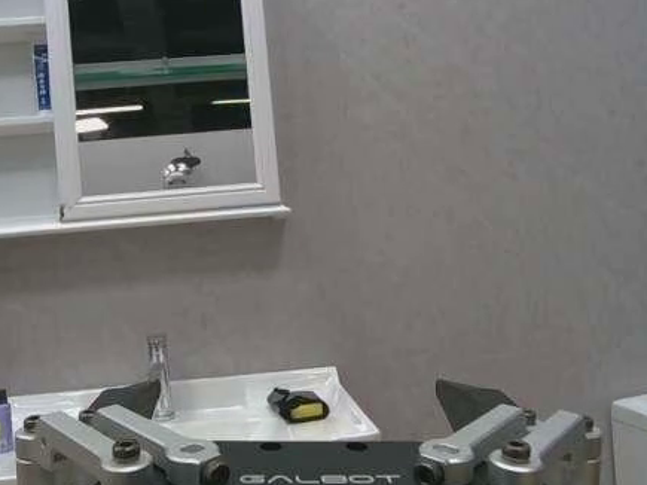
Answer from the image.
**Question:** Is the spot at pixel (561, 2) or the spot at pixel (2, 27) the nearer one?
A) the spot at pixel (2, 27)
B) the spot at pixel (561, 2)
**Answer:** A) the spot at pixel (2, 27)

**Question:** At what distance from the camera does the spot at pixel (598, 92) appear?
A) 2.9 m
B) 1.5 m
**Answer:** B) 1.5 m

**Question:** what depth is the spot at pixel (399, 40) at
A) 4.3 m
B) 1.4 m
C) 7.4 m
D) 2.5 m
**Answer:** B) 1.4 m

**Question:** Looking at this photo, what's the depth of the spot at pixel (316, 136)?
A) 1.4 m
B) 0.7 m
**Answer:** A) 1.4 m

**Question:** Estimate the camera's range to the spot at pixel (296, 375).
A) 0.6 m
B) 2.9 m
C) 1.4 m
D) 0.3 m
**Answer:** C) 1.4 m

